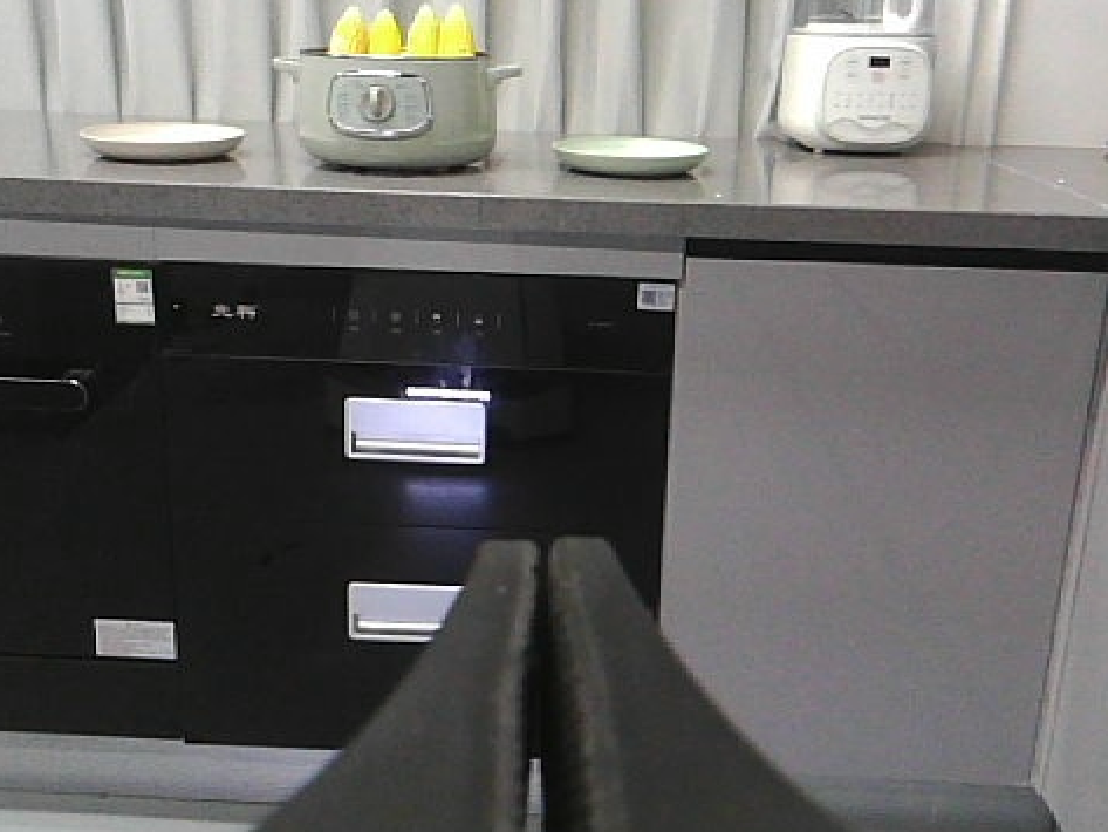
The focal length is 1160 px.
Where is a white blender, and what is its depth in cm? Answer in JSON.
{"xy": [858, 57], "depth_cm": 160.7}
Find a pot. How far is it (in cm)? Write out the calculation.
Position in the image: (373, 113)
Edges: (299, 107), (496, 113)
Size in pixels = sqrt((496 - 299)^2 + (113 - 107)^2) = 197 px
True size: about 23.3 cm
Distance from the camera = focal length * true size / size in pixels = 1160 * 23.3 / 197 = 137.2 cm
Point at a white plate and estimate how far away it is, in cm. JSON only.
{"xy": [113, 139], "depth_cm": 141.6}
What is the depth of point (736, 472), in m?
1.34
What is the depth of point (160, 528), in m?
1.43
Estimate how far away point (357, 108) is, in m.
1.32
